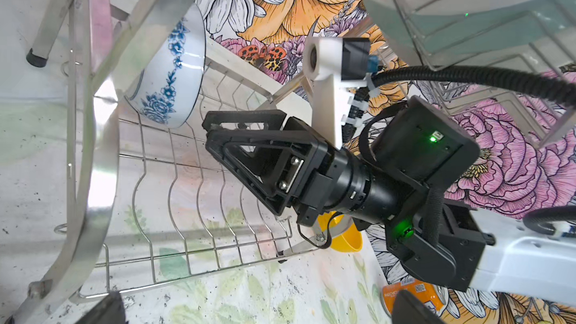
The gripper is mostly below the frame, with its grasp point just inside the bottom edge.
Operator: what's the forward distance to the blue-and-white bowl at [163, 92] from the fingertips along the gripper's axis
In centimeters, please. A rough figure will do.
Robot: Close to 17 centimeters.
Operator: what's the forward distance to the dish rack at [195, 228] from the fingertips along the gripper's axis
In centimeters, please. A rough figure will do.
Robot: Close to 19 centimeters.
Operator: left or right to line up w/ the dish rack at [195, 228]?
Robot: I'd say left.
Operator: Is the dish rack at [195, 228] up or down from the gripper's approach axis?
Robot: It's down.
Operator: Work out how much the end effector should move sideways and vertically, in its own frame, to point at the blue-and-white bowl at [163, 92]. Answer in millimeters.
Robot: It's 79 millimeters left and 27 millimeters up.
